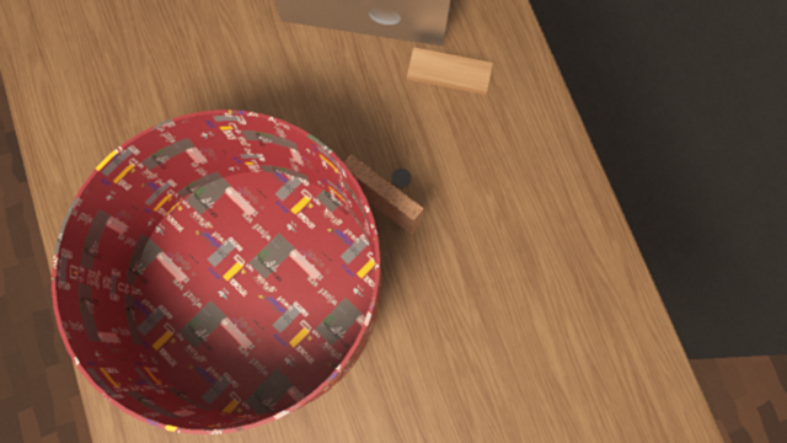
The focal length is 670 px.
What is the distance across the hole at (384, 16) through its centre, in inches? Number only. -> 1.2
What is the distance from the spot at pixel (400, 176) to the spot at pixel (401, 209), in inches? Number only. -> 3.1
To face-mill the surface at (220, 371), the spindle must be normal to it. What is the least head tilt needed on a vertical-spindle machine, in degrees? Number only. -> 0
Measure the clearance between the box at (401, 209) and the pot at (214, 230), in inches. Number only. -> 0.5
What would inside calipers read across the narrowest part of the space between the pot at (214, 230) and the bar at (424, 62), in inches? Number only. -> 5.5
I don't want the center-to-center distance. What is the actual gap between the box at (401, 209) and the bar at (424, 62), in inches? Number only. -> 4.5
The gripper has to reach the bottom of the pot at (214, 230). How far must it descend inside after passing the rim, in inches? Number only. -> 5.7
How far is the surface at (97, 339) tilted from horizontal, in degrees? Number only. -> 89
